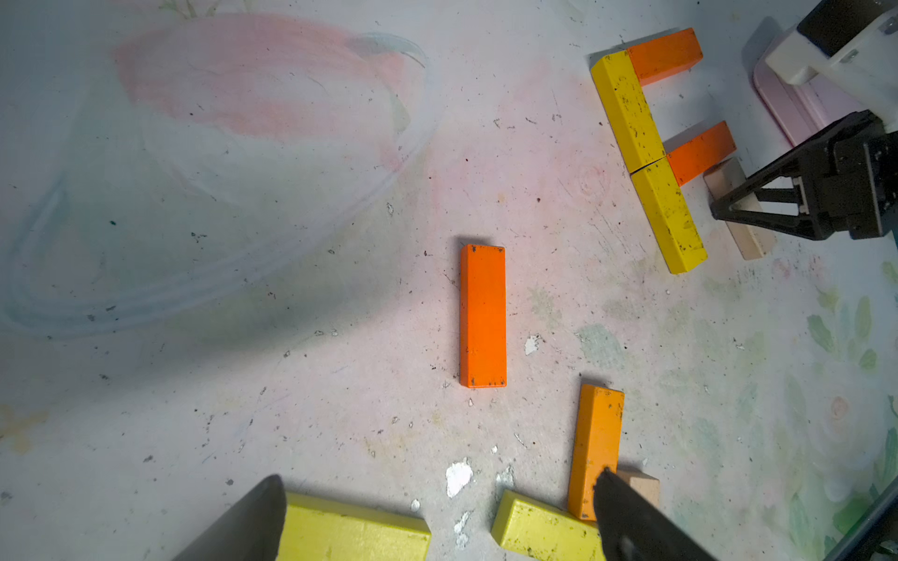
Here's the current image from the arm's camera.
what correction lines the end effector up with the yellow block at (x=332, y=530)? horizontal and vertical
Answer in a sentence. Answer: You'd go 0.060 m left and 0.098 m down.
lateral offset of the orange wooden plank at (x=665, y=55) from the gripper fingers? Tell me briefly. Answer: 0.194 m right.
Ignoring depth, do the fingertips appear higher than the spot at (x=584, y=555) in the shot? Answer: Yes.
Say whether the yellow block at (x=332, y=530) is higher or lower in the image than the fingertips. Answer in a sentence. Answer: In the image, the yellow block at (x=332, y=530) appears lower than the fingertips.
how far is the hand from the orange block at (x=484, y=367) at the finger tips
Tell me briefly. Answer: My estimate: 0.114 m.
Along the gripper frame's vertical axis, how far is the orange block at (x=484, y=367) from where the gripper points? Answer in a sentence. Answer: It's 0.043 m down in the gripper's frame.
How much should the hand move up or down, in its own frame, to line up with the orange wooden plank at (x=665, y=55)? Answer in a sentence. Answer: Moving 0.139 m up aligns it.
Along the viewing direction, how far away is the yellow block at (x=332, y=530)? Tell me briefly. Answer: Maybe 0.174 m.
